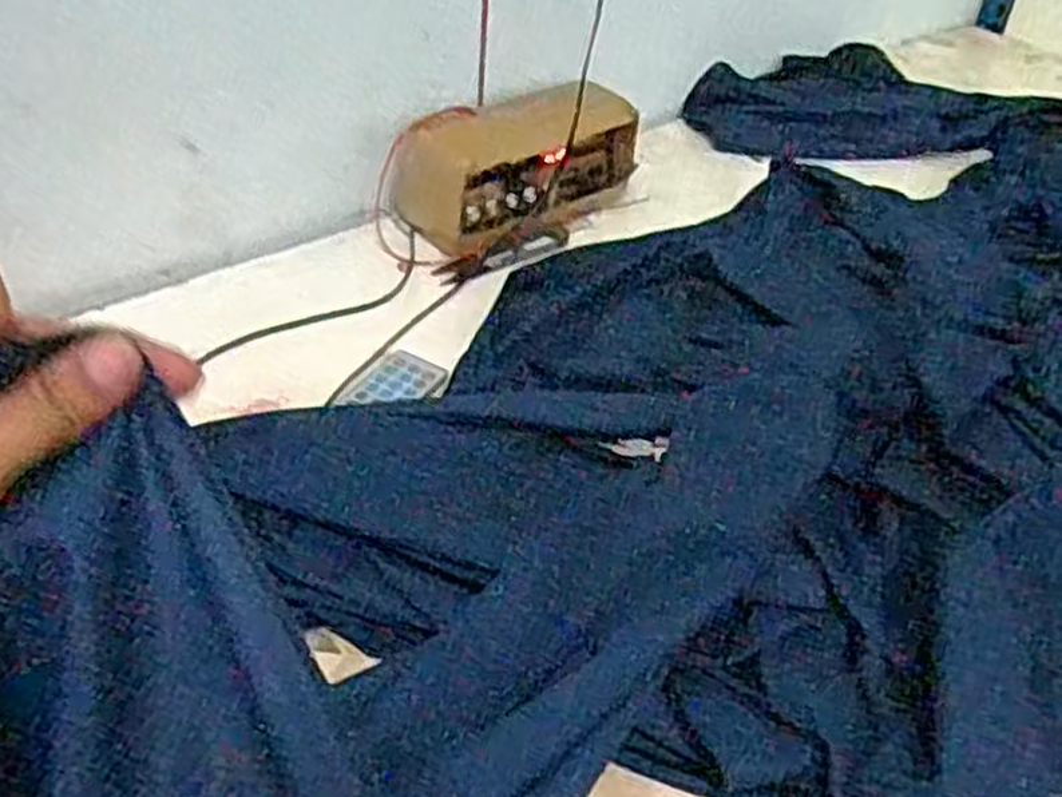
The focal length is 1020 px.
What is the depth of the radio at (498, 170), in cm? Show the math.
Edges: (393, 211), (631, 103)
Physical size ≈ 20.2 cm
Size in the image = √((631 - 393)² + (211 - 103)²) = 261 px
Depth = focal length · physical size / size in the image = 1020 · 20.2 / 261 = 78.9 cm
